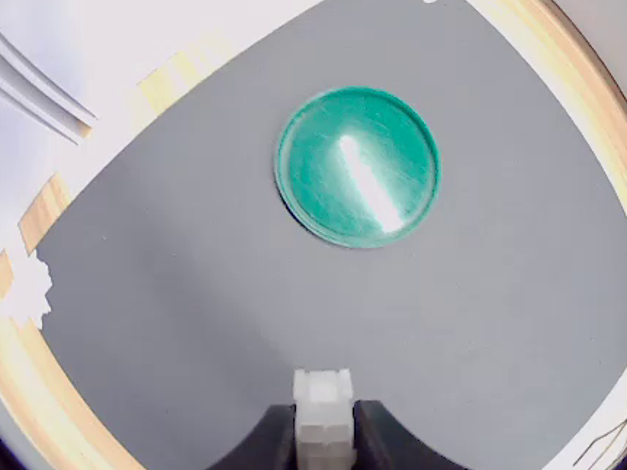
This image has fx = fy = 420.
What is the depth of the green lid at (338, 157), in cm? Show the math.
Actual span ≈ 8.6 cm
Edges: (284, 130), (430, 203)
Apparent span = √((430 − 284)² + (203 − 130)²) = 163 px
Depth = focal length × actual span / apparent span = 420 × 8.6 / 163 = 22.2 cm
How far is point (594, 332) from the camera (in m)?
0.200
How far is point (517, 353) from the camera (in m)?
0.199
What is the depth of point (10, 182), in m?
0.175
